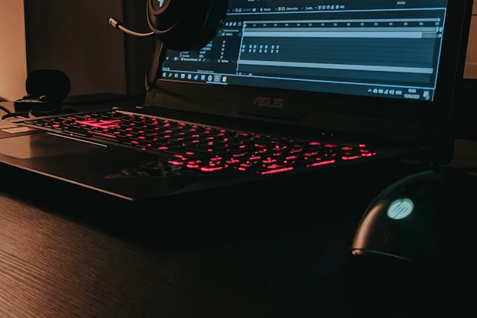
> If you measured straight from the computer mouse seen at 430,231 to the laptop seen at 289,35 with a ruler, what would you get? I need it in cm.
37.3
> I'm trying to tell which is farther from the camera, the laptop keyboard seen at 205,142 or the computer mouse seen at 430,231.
laptop keyboard
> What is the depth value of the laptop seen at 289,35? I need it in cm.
92.8
